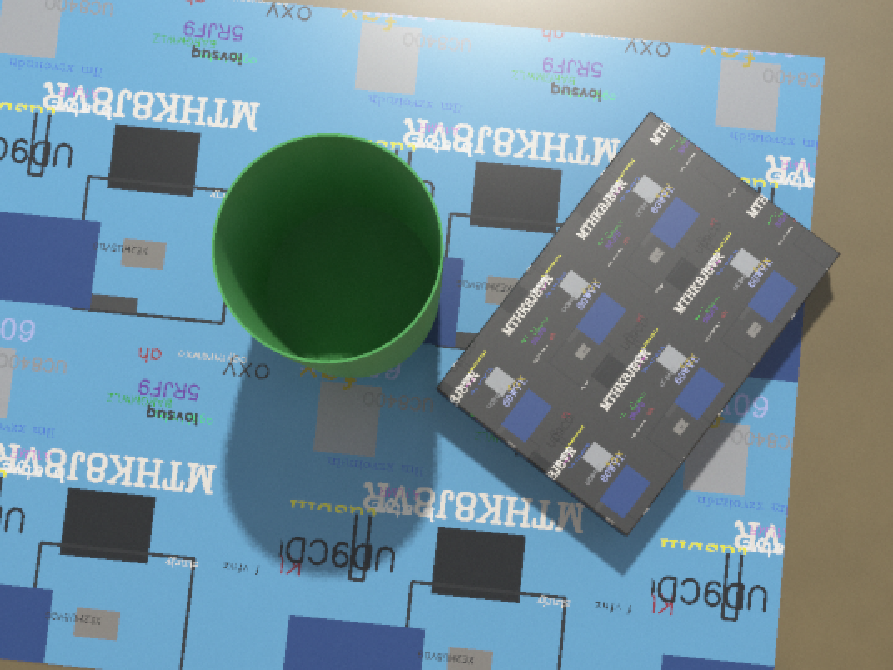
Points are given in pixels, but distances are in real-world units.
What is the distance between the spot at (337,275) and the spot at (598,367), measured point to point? 5.8 in
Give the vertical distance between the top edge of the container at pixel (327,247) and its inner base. 6.4 in
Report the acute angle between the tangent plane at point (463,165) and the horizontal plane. 0°
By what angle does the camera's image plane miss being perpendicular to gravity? 5°
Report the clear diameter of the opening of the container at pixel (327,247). 3.9 in
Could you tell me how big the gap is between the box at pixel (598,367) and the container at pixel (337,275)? 0.8 in
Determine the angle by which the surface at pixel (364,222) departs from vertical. 90°
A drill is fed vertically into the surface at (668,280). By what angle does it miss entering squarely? 0°
